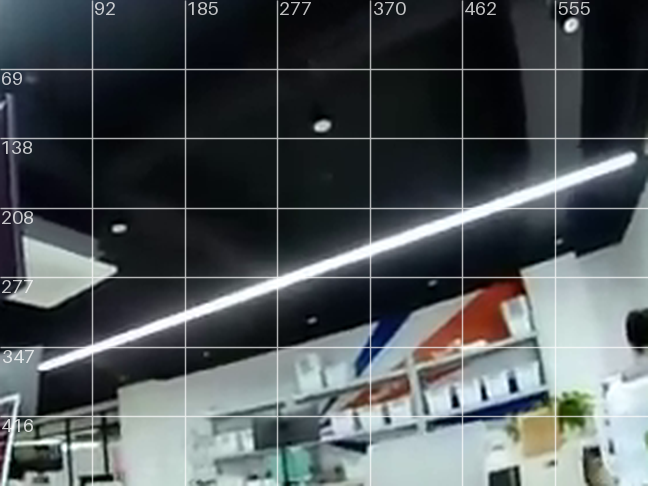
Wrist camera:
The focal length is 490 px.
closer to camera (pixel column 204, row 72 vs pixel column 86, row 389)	Pixel column 204, row 72.
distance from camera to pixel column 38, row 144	8.0 feet.
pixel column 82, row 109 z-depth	7.8 feet.
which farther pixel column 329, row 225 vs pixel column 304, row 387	Pixel column 304, row 387.
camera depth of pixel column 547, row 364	15.5 feet.
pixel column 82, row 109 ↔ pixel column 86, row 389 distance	14.2 feet.
